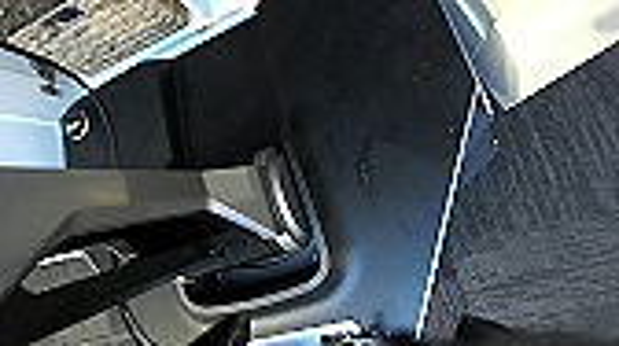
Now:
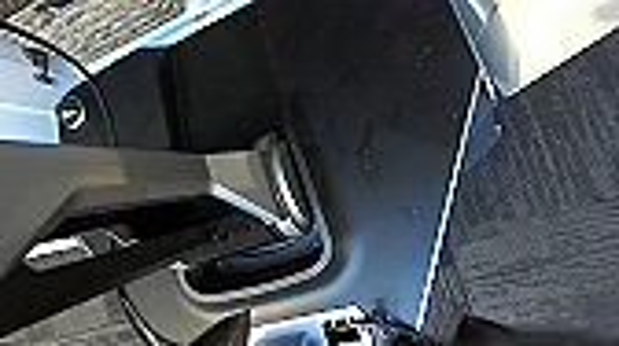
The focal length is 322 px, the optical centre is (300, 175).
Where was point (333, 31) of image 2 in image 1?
[331, 46]
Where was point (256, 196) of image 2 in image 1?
[252, 211]
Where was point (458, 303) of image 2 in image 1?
[458, 314]
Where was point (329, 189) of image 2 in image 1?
[327, 203]
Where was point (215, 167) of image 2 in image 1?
[212, 183]
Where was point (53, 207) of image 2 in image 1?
[49, 235]
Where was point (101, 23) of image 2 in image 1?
[107, 36]
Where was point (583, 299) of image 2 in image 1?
[587, 314]
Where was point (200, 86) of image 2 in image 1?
[201, 99]
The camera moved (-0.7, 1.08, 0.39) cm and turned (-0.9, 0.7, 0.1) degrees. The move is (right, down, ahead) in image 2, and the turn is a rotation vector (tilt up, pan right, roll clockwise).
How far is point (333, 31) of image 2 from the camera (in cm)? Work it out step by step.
Match in image 1: (331, 46)
Lens distortion: small
Corrected for the turn = (331, 46) rotated by (0.9, -0.7, -0.1) degrees = (327, 40)
Disparity in y = 40 - 31 = 9 px, too small to triangulate
Depth ~ 41.9 cm
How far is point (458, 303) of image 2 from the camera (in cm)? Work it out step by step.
Match in image 1: (458, 314)
Lens distortion: small
Corrected for the turn = (458, 314) rotated by (0.9, -0.7, -0.1) degrees = (452, 307)
Disparity in x = 452 - 458 = -6 px, too small to triangulate
Depth ~ 62.9 cm
